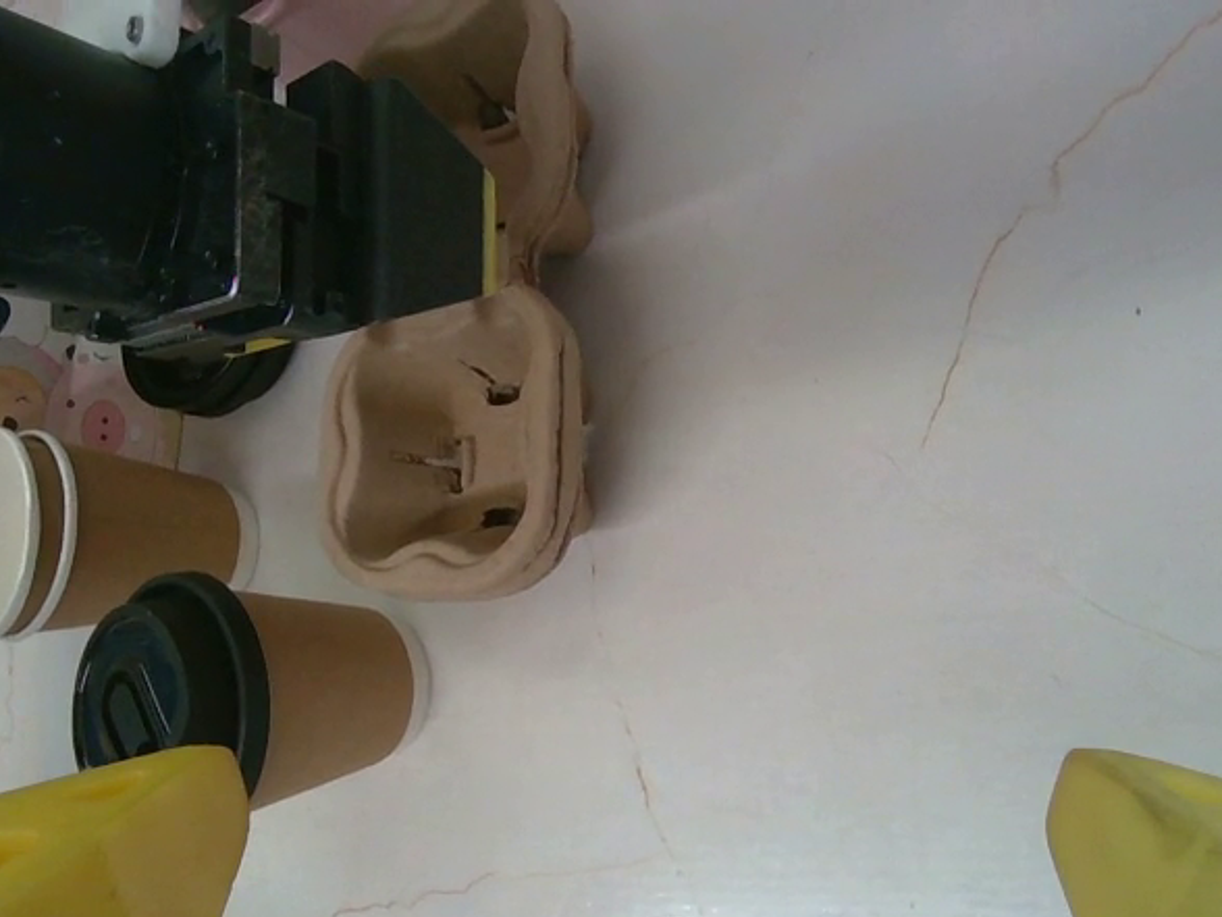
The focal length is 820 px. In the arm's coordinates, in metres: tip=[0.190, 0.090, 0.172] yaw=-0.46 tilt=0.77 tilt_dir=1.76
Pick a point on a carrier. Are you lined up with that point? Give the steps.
Carrier: pixel (464, 446)
Where the gripper would land if it went straight down: (933, 677)
Offset right in the image ≈ -0.164 m
Offset up in the image ≈ 0.079 m
Image right, in the arm's axes = (cos(yaw), sin(yaw)) = (cos(-0.46), sin(-0.46)) = (0.896, -0.444)
Image up, in the arm's axes = (-sin(yaw), cos(yaw)) = (0.444, 0.896)
Move = offset right * image right + offset up * image up = -0.164 * (0.896, -0.444) + 0.079 * (0.444, 0.896) = (-0.112, 0.144) m
Goal = tip + move = (0.190, 0.090) + (-0.112, 0.144) = (0.078, 0.234) m
Length of the move = sqrt((-0.112)^2 + 0.144^2) = 0.182 m
Lined up (within 0.02 m)? 0.182 >= 0.02, so no
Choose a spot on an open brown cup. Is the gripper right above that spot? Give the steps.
Open brown cup: pixel (121, 533)
Where the gripper would land if it went straight down: (933, 677)
Offset right in the image ≈ -0.307 m
Offset up in the image ≈ 0.047 m
Image right, in the arm's axes = (cos(yaw), sin(yaw)) = (cos(-0.46), sin(-0.46)) = (0.896, -0.444)
Image up, in the arm's axes = (-sin(yaw), cos(yaw)) = (0.444, 0.896)
Move = offset right * image right + offset up * image up = -0.307 * (0.896, -0.444) + 0.047 * (0.444, 0.896) = (-0.254, 0.178) m
Goal = tip + move = (0.190, 0.090) + (-0.254, 0.178) = (-0.064, 0.268) m
Length of the move = sqrt((-0.254)^2 + 0.178^2) = 0.310 m
Lined up (within 0.02 m)? 0.310 >= 0.02, so no
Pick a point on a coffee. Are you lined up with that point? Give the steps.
Coffee: pixel (289, 697)
Where the gripper would land if it went straight down: (933, 677)
Offset right in the image ≈ -0.189 m
Offset up in the image ≈ -0.011 m
Image right, in the arm's axes = (cos(yaw), sin(yaw)) = (cos(-0.46), sin(-0.46)) = (0.896, -0.444)
Image up, in the arm's axes = (-sin(yaw), cos(yaw)) = (0.444, 0.896)
Move = offset right * image right + offset up * image up = -0.189 * (0.896, -0.444) + (-0.011) * (0.444, 0.896) = (-0.174, 0.074) m
Goal = tip + move = (0.190, 0.090) + (-0.174, 0.074) = (0.016, 0.164) m
Length of the move = sqrt((-0.174)^2 + 0.074^2) = 0.189 m
Lined up (within 0.02 m)? 0.189 >= 0.02, so no
